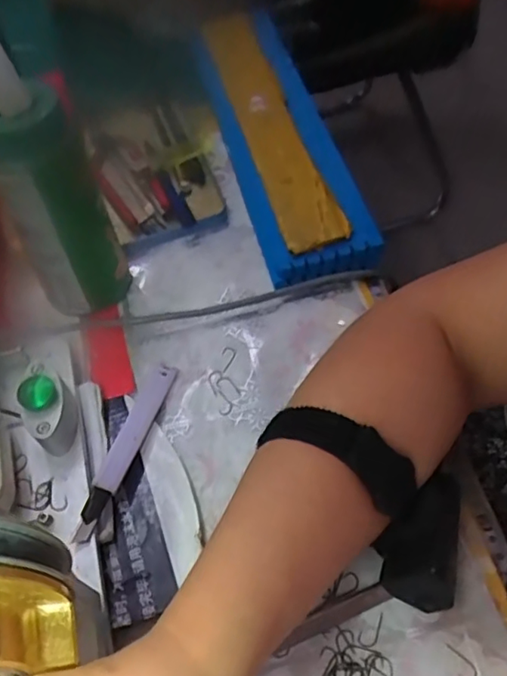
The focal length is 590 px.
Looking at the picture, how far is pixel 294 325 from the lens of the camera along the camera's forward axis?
1.375ft

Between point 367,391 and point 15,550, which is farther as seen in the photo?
point 367,391

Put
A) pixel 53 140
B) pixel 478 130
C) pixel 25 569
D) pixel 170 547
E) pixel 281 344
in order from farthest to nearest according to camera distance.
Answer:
pixel 478 130 → pixel 281 344 → pixel 53 140 → pixel 170 547 → pixel 25 569

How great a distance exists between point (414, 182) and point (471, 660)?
1.03m

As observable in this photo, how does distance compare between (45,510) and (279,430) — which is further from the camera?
(45,510)

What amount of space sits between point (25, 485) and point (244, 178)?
0.29m

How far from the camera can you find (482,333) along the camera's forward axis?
29.4cm

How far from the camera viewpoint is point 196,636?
0.19m

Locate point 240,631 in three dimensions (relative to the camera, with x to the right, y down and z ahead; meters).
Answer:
(-0.004, 0.104, 0.197)

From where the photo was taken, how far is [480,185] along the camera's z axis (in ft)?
3.94

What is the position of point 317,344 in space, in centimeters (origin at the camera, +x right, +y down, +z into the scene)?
(4.4, 0.6, 40.9)

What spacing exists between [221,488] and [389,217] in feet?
3.29

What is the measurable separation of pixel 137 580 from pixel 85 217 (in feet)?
0.77

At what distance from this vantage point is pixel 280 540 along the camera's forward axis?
0.22 meters

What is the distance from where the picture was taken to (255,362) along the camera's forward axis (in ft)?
1.33

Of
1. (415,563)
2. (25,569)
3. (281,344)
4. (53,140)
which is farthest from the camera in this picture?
(281,344)

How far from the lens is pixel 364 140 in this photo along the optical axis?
1.26 m

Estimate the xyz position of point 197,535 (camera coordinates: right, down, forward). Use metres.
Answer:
(-0.032, 0.114, 0.326)

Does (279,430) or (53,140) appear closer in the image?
(279,430)

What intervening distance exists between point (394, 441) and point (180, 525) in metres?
0.14

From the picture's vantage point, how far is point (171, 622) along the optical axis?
19.7 cm

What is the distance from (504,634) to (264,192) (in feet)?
1.10

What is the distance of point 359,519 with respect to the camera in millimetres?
252
